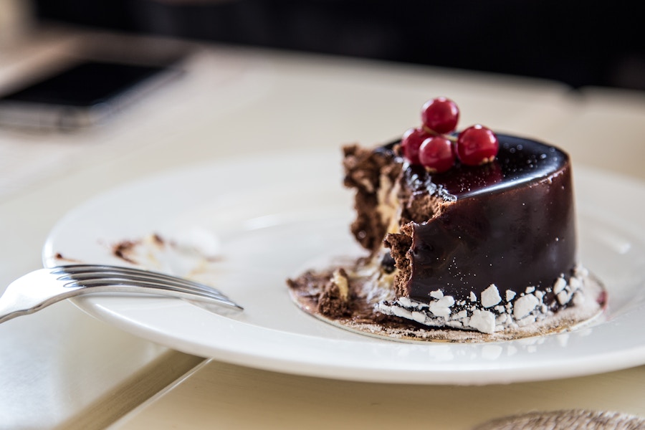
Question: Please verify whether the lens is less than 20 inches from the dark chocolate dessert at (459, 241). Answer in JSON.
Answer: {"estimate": true}

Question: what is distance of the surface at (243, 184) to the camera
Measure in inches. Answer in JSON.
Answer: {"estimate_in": 17.5}

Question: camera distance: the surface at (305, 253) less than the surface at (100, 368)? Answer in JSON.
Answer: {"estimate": false}

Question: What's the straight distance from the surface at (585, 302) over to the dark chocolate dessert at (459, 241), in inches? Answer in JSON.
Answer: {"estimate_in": 1.9}

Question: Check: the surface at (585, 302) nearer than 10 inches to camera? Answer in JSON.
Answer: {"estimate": false}

